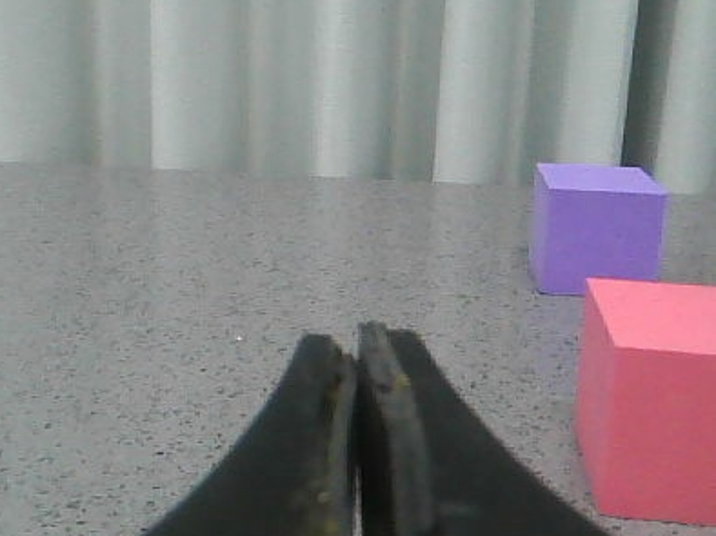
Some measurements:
**Question:** Does point (295, 0) sit beyond the 29 centimetres mark from the camera? True or false?
**Answer:** true

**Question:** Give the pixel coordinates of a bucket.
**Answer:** not found

**Question:** Depth-wise, point (77, 19) or point (613, 438): which comes first?
**Answer:** point (613, 438)

**Question:** Point (322, 17) farther than the purple cube seen at (598, 228) by? A rough figure will do. Say it as you would aloud.
**Answer:** twenty-one centimetres

**Question:** Let me know the depth of the pinkish-red cube. A rough figure will do. Say it as you would aloud.
**Answer:** twenty-nine centimetres

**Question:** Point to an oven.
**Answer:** can't see any oven

